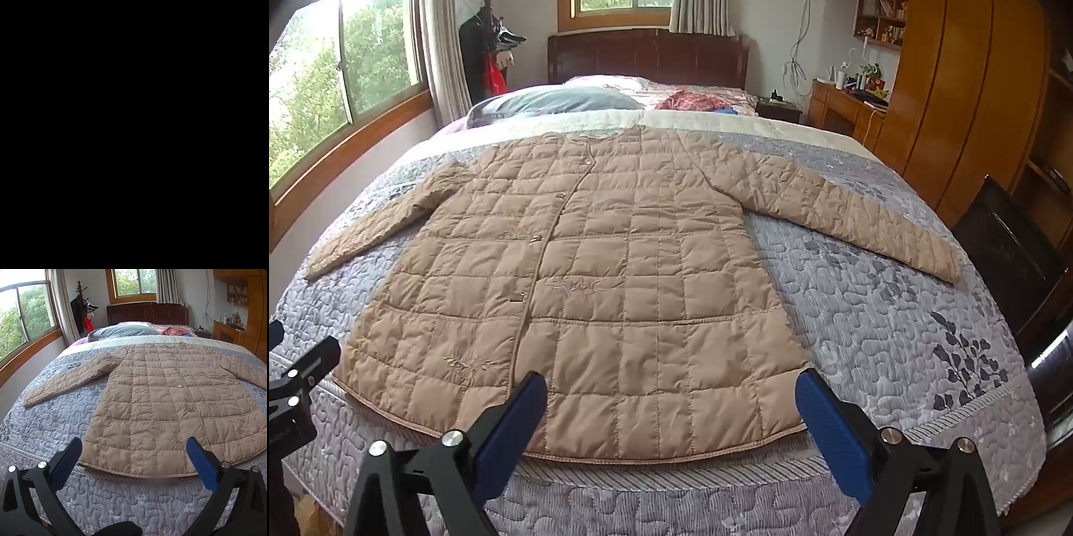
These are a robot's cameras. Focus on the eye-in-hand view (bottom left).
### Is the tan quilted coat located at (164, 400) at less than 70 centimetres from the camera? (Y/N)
Y.

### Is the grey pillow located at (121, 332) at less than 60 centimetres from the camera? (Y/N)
N.

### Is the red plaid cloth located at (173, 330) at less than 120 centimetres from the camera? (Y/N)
N.

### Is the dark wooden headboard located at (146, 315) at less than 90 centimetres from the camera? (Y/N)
N.

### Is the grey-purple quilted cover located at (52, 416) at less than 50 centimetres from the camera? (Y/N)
Y.

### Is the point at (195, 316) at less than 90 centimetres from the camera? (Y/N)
N.

